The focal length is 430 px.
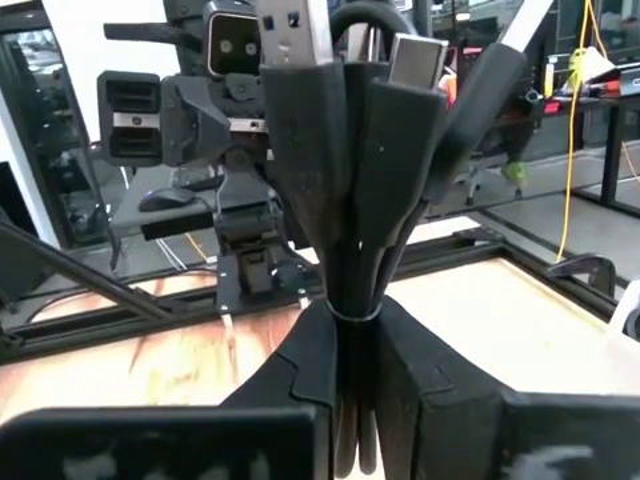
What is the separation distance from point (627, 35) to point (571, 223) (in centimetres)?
234.2

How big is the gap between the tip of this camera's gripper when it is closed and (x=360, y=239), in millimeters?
30

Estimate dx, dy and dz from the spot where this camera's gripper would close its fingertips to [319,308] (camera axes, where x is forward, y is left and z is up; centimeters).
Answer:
(-1.4, 0.7, 0.3)

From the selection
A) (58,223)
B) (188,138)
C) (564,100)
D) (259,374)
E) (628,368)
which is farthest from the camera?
(58,223)

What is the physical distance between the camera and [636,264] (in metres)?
2.241

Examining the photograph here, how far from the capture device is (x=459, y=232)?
0.724m

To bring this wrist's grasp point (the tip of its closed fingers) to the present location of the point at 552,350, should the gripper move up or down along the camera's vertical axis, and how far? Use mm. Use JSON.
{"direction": "down", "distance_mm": 96}

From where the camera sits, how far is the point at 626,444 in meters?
0.036

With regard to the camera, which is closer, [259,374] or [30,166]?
[259,374]

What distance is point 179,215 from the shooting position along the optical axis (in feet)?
2.925

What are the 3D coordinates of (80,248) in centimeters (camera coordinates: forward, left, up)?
(334.2, 189.7, -6.8)

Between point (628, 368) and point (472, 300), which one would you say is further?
point (472, 300)

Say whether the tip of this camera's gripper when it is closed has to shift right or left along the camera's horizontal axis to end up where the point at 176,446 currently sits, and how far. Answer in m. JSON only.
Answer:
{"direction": "left", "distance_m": 0.019}

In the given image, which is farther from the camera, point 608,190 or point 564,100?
point 608,190

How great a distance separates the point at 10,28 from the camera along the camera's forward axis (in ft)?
9.490

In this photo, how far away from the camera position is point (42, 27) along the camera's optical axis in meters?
2.943

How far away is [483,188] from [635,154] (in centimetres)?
158.0

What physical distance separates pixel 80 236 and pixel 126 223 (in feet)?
9.591

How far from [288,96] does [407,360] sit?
0.050 meters

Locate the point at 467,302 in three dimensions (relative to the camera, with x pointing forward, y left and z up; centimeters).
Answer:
(56.1, -18.9, -8.0)

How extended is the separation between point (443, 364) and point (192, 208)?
88.7cm

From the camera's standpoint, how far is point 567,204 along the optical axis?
9.968 ft

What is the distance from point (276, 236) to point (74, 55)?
270.4 centimetres

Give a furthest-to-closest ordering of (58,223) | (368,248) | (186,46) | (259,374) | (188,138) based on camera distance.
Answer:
1. (58,223)
2. (186,46)
3. (188,138)
4. (368,248)
5. (259,374)

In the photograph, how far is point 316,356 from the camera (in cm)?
7.2

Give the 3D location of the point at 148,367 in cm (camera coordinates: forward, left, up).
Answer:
(51.1, 20.6, -15.3)

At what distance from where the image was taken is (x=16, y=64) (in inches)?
117.36
